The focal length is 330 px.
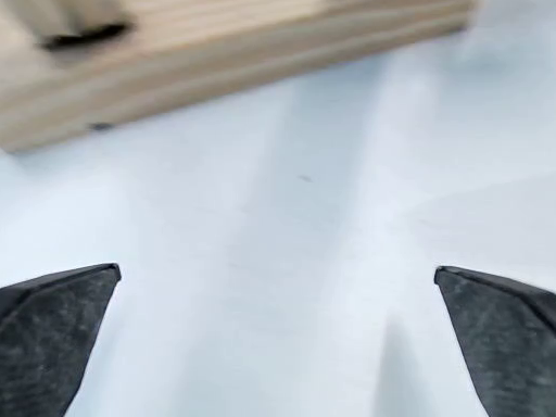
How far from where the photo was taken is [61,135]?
0.482ft

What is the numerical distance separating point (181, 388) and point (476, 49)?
0.719ft

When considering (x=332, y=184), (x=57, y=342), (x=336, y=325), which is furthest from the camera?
(x=332, y=184)

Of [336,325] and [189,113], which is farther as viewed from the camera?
[189,113]

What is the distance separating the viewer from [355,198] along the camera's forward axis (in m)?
0.137

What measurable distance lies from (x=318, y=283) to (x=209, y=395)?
5.1cm

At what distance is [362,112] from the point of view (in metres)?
0.164

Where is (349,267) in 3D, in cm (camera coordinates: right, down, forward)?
(2.6, 2.2, 12.0)

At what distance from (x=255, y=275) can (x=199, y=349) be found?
0.103 feet

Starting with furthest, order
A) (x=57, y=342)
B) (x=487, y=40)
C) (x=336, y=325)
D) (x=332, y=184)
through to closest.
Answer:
(x=487, y=40), (x=332, y=184), (x=336, y=325), (x=57, y=342)

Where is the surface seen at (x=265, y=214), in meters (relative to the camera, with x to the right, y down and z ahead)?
(-0.005, 0.003, 0.131)

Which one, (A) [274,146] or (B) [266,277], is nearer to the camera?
(B) [266,277]

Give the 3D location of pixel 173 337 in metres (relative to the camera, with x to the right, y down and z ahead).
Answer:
(-0.035, 0.042, 0.104)

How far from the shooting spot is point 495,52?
19.2 centimetres

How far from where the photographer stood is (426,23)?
0.605ft

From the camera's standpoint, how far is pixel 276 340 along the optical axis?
0.344 ft

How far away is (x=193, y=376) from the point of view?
0.320 feet

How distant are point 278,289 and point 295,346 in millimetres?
20

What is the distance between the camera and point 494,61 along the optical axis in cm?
18.7

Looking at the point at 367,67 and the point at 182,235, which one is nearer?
the point at 182,235

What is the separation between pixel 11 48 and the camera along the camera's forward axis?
0.142m

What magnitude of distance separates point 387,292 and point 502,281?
0.044 meters

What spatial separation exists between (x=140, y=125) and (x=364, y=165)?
0.103 m
